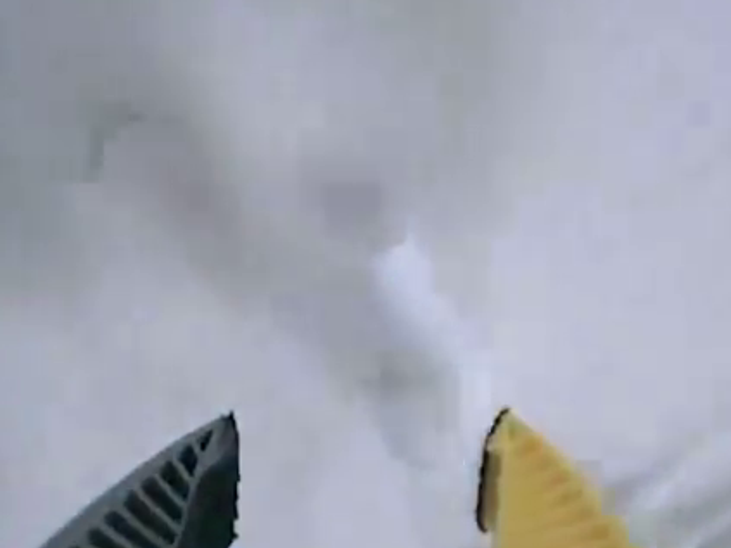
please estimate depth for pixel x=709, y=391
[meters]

About 0.164 metres

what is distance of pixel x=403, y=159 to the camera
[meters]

About 0.139 metres

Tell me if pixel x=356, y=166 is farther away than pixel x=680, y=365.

No

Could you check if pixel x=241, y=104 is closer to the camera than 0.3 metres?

Yes

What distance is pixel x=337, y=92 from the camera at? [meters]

About 0.134 metres

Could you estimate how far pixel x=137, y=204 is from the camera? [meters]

About 0.139 metres

